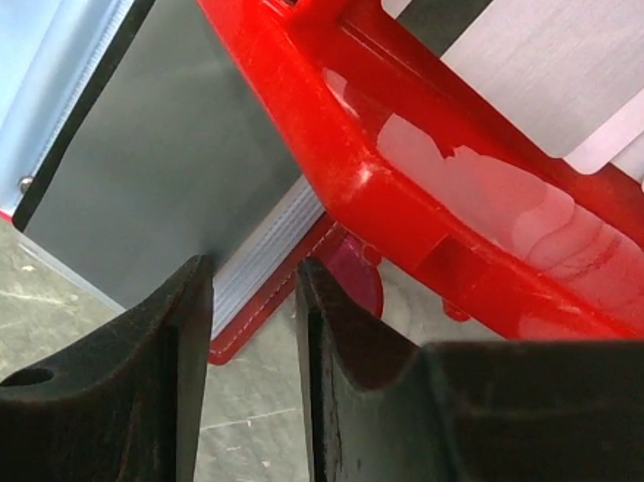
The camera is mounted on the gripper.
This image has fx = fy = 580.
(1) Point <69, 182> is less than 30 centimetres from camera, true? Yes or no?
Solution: Yes.
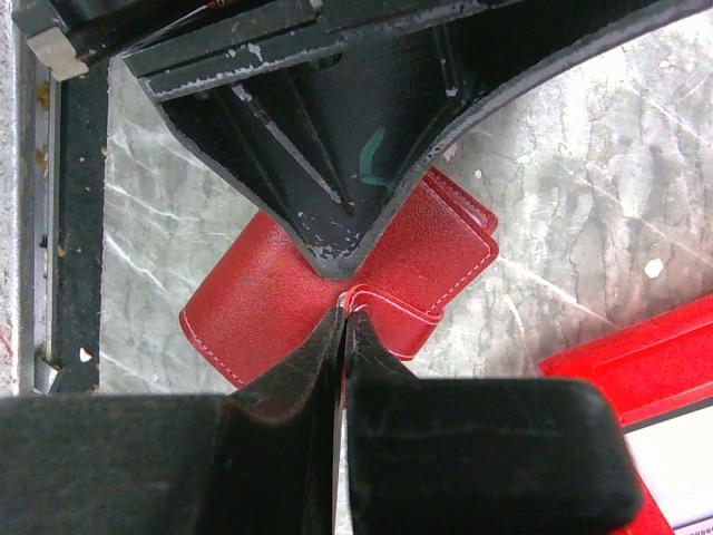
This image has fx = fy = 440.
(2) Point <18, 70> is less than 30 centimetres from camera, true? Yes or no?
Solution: Yes.
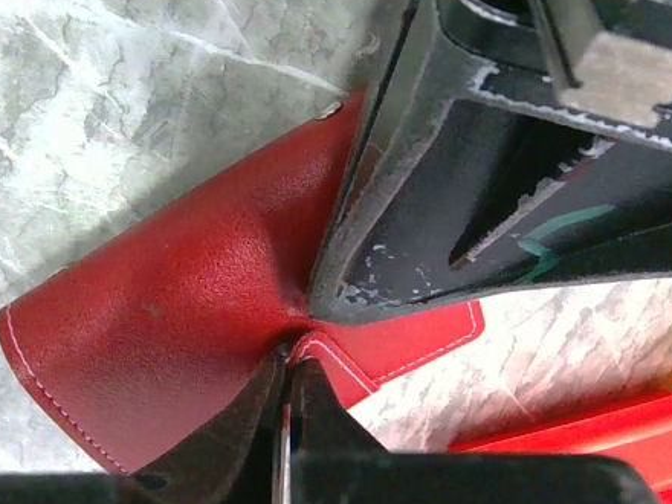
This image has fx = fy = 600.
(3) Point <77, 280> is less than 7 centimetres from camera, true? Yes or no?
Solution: No.
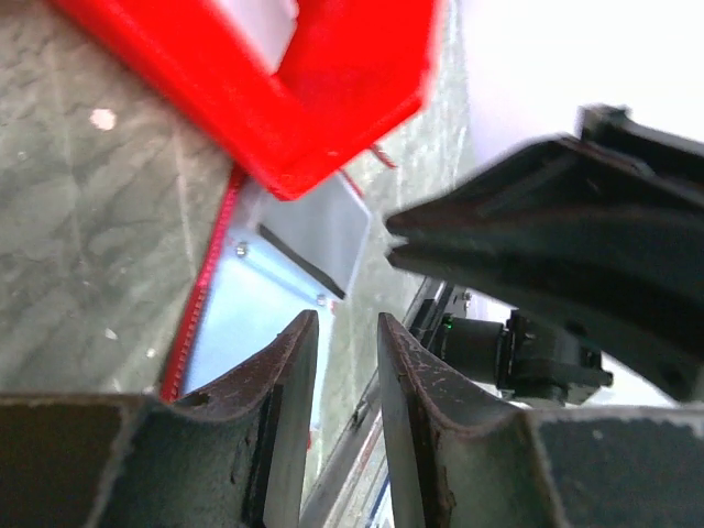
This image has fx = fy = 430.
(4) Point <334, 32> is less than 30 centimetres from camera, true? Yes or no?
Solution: Yes.
